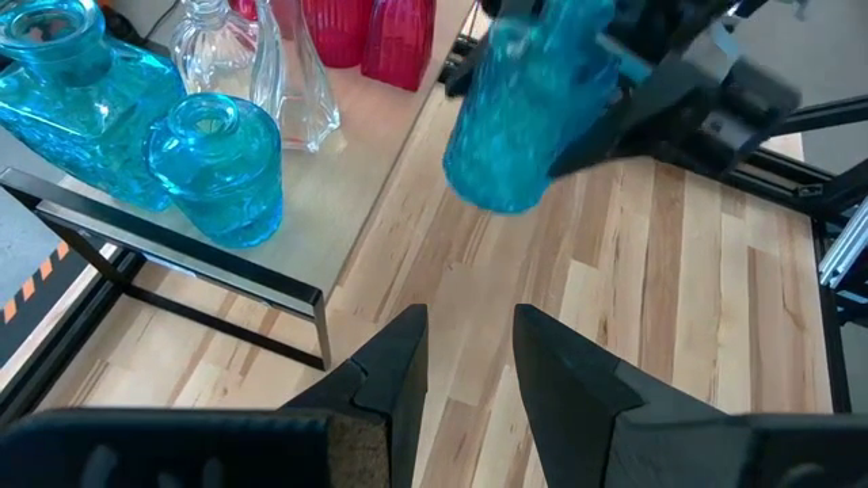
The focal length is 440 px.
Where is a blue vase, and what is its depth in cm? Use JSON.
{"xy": [214, 137], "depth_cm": 22.5}
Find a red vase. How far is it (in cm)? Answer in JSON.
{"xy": [396, 58], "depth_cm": 36.1}
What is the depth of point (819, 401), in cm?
47.4
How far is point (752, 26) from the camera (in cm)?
235.0
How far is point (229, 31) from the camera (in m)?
0.305
